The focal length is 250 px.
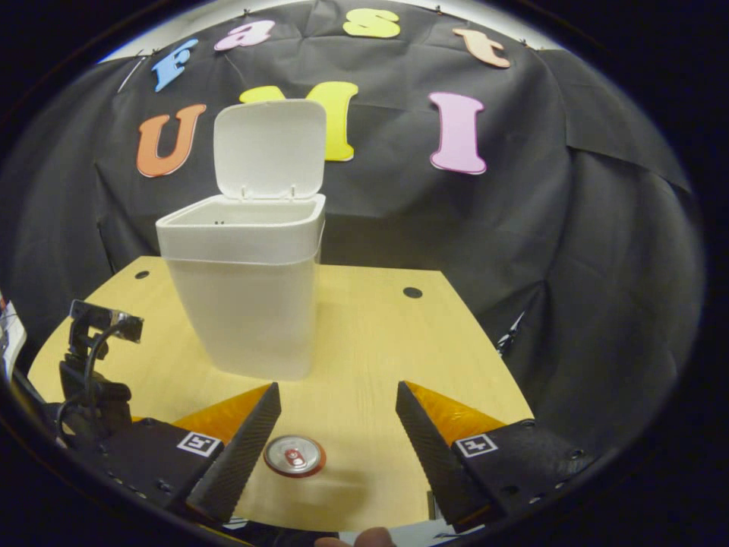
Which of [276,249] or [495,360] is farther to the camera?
[495,360]

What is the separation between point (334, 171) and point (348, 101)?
24.8cm

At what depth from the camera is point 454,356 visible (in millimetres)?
430

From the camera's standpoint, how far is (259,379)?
0.336 m

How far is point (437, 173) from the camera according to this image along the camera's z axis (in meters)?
0.591

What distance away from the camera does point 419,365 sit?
0.406 meters

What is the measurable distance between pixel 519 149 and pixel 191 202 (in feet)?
3.380

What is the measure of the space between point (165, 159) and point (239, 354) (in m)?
0.755

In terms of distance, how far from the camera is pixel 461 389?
356mm

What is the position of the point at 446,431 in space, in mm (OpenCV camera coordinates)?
(39, 78, 81)

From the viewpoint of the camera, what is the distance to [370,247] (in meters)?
0.699

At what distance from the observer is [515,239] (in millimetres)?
672

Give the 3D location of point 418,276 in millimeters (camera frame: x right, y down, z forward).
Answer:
(163, 8, 718)

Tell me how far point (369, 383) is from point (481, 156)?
68.8 centimetres

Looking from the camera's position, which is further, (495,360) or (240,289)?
(495,360)

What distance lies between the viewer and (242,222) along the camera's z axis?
0.368m

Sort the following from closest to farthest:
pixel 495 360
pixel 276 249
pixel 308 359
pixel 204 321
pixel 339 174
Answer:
pixel 276 249 → pixel 204 321 → pixel 308 359 → pixel 495 360 → pixel 339 174

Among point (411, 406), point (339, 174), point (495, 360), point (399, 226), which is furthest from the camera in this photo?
point (399, 226)

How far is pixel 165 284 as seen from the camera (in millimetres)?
506

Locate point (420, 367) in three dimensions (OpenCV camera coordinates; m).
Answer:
(0.104, 0.190, 0.402)

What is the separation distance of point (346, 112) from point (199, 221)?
50.5 centimetres

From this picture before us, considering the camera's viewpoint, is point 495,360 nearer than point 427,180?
Yes

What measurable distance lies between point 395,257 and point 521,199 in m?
0.472
